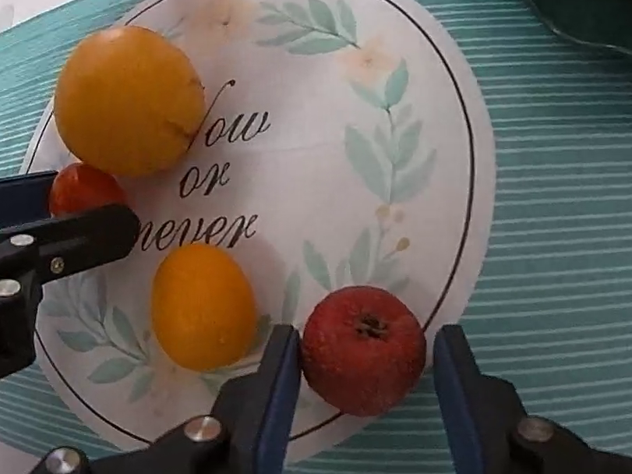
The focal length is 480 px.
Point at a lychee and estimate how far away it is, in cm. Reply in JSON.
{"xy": [363, 350], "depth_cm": 10.3}
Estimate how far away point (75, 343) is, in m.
0.15
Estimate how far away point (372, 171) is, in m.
0.15
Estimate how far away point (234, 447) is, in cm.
7.3
